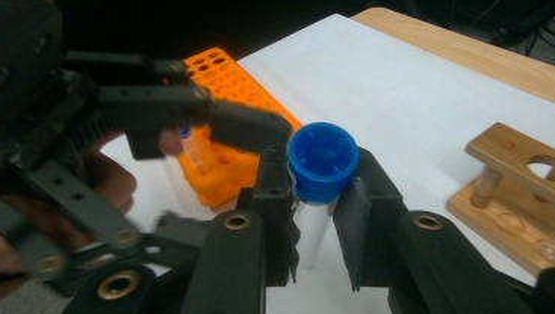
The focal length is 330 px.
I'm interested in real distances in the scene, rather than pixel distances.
**Question:** So how far is the spot at (315, 43) from the spot at (546, 193)? A rough figure will do. Use a full sentence.
**Answer:** The distance from the spot at (315, 43) to the spot at (546, 193) is 412 millimetres.

**Question:** What's the camera depth reading for the spot at (0, 71)? A rough figure will do. Use a full sentence.
**Answer:** In this image, the depth of the spot at (0, 71) is roughly 124 millimetres.

**Question:** Compare the spot at (546, 193) with the spot at (401, 295): which one is closer to the camera? Use a full sentence.
**Answer:** Between the spot at (546, 193) and the spot at (401, 295), the lens is nearest to the spot at (401, 295).

**Question:** camera to the spot at (341, 107) distance pls
A rough figure will do. Use a full sentence.
**Answer:** The photo places the spot at (341, 107) at a depth of 413 millimetres.

**Question:** Give the 3D distance separating the spot at (549, 218) and the spot at (59, 261). A rough figure will do. Use a full sentence.
**Answer:** The distance of the spot at (549, 218) from the spot at (59, 261) is about 321 millimetres.

**Question:** Compare the depth of the spot at (59, 261) and the spot at (315, 43). Which is farther? Use a full sentence.
**Answer:** Between the spot at (59, 261) and the spot at (315, 43), the one lying at greater depth is the spot at (315, 43).

**Question:** How far back from the lens is the spot at (549, 218)? A rough figure will do. Use a full sentence.
**Answer:** The spot at (549, 218) appears at a camera distance of 255 millimetres.

